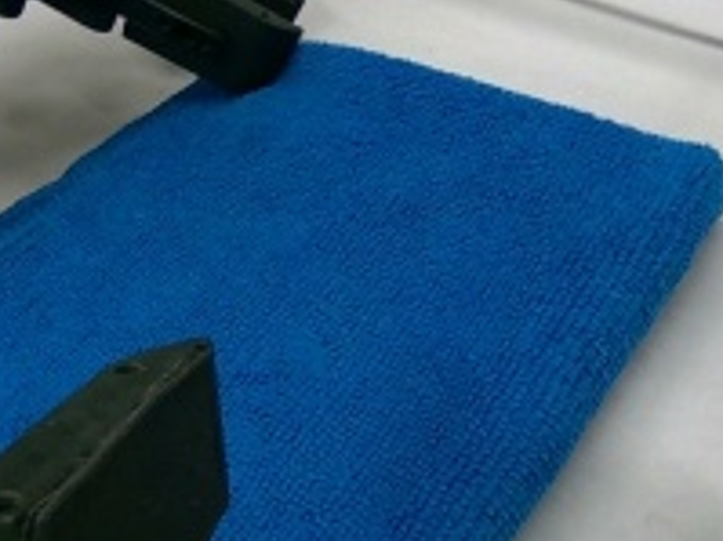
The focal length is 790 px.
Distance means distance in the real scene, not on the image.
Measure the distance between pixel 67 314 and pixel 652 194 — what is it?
13.2 cm

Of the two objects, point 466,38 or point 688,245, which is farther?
point 466,38

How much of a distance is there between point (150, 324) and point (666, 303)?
110 millimetres

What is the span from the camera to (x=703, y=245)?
162 mm

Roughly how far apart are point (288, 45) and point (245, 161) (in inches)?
1.51

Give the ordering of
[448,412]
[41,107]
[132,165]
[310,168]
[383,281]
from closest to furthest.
[448,412], [383,281], [310,168], [132,165], [41,107]

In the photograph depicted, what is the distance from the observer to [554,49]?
217 millimetres

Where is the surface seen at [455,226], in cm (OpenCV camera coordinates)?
(2.1, -0.9, 17.1)

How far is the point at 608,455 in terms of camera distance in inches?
5.48

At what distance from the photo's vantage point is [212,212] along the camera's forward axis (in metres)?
0.198

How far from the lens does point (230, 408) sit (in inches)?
6.13

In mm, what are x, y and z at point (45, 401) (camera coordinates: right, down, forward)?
(-64, 27, 174)

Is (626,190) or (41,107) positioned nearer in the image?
(626,190)

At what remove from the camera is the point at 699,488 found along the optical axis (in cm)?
13.0

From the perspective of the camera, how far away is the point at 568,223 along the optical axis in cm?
16.1

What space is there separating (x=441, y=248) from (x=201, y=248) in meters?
0.058

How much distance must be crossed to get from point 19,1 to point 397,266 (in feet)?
0.347

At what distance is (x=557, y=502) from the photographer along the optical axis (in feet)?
0.449

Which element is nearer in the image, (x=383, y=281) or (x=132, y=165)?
(x=383, y=281)

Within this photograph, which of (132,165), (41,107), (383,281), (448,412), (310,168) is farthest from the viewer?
(41,107)

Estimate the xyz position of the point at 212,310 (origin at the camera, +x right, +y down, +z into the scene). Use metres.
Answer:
(-0.031, 0.009, 0.177)

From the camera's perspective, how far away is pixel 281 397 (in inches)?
6.08
